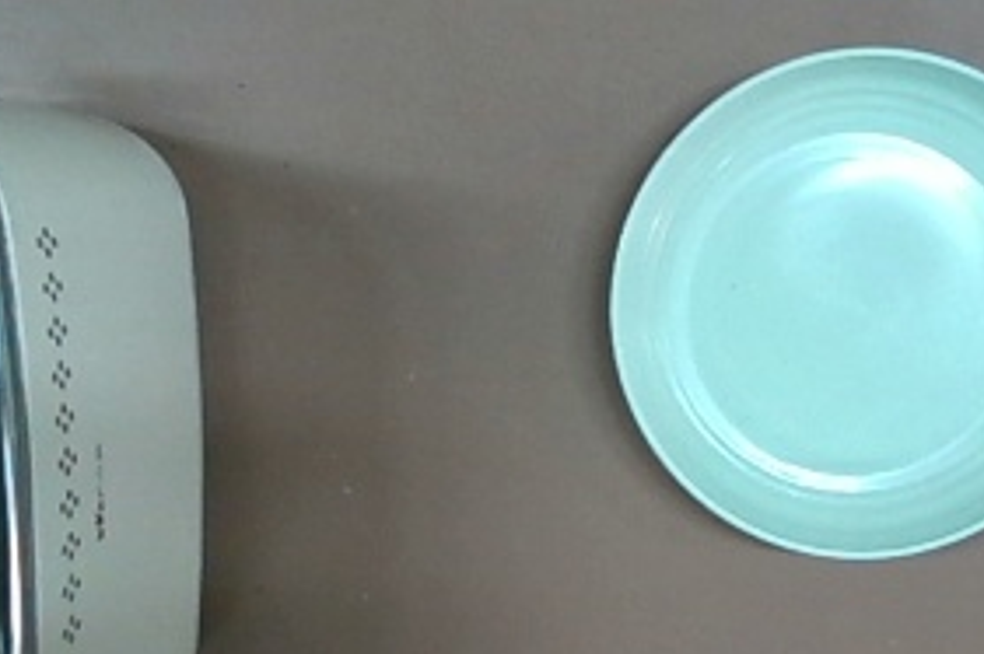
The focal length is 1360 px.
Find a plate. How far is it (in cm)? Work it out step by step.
Pixel: (866, 274)
Endpoints: (866, 50), (866, 557)
Size in the image = 557 - 50 = 507 px
Real size ≈ 20.0 cm
Distance = focal length · real size / size in the image = 1360 · 20.0 / 507 = 53.6 cm
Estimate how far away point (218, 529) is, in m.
0.56
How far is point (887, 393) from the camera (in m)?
0.55
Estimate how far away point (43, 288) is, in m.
0.40
